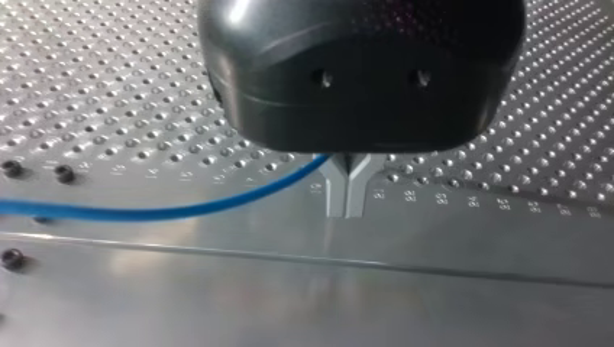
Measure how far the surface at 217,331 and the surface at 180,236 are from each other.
2.4 inches.
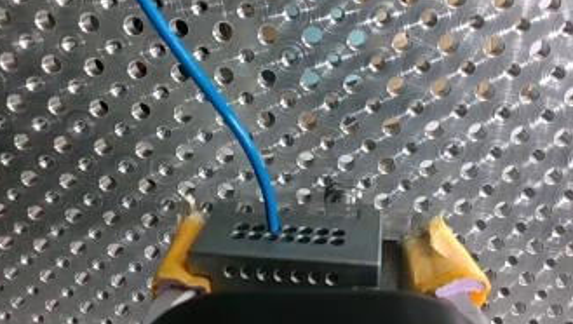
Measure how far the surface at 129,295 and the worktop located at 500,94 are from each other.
8.8 inches.
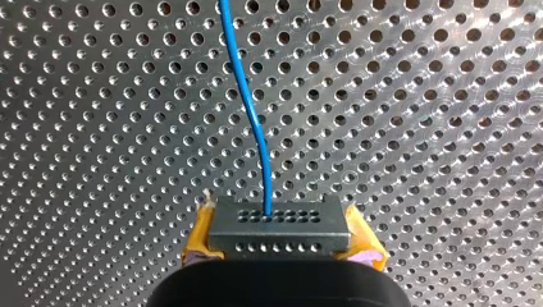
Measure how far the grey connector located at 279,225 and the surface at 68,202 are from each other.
12.5 inches.
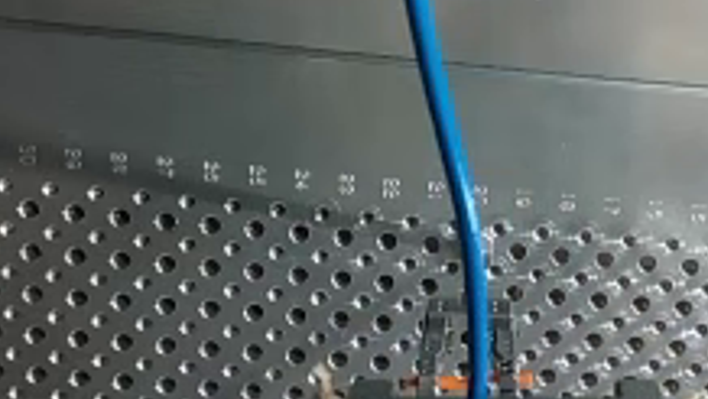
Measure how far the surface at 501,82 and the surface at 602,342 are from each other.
5.1 inches.
